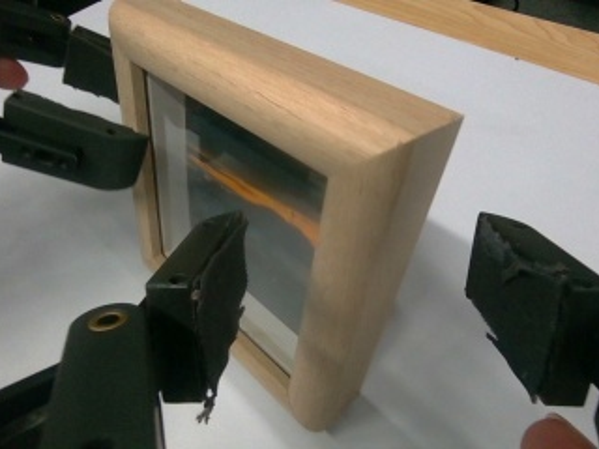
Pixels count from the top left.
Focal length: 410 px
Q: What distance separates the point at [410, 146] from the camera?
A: 7 cm
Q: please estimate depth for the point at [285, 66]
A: 9 cm
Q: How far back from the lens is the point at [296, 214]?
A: 10 cm
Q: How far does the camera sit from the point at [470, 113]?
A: 25 cm
